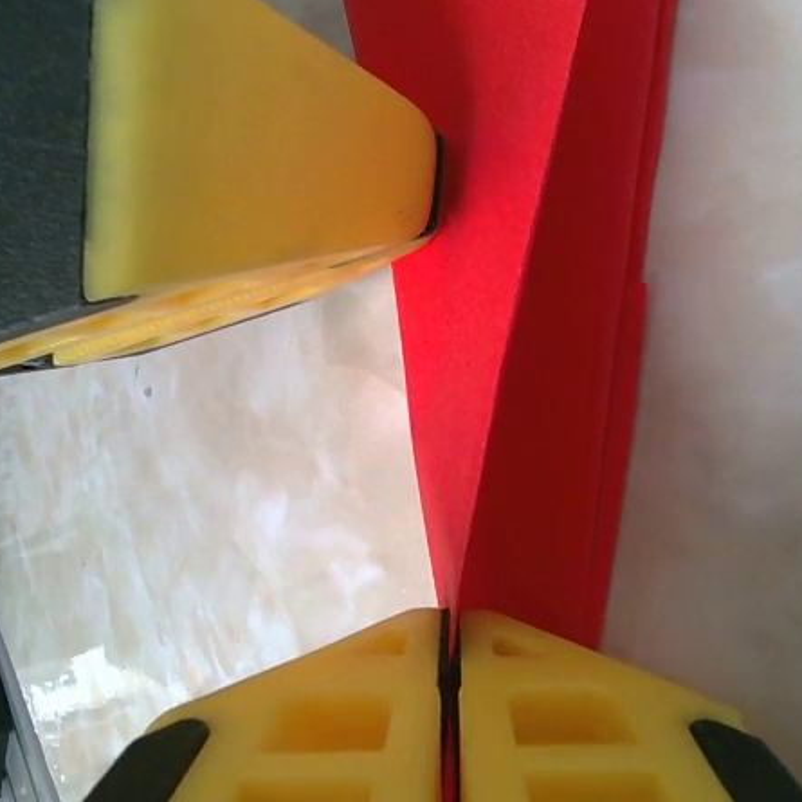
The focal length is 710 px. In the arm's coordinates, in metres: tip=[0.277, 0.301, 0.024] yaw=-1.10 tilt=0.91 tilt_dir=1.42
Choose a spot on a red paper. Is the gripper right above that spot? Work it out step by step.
Red paper: at (527, 44)
Where the gripper would land: (518, 622)
Offset right in the image ~ 0.015 m
Offset up in the image ~ 0.074 m
Image right, in the arm's axes = (cos(yaw), sin(yaw)) = (cos(-1.10), sin(-1.10)) = (0.454, -0.891)
Image up, in the arm's axes = (-sin(yaw), cos(yaw)) = (0.891, 0.454)
Move = offset right * image right + offset up * image up = 0.015 * (0.454, -0.891) + 0.074 * (0.891, 0.454) = (0.073, 0.020) m
Goal = tip + move = (0.277, 0.301) + (0.073, 0.020) = (0.350, 0.321) m
Distance to move = sqrt(0.073**2 + 0.020**2) = 0.076 m
Lined up (within 0.02 m)? 0.076 >= 0.02, so no
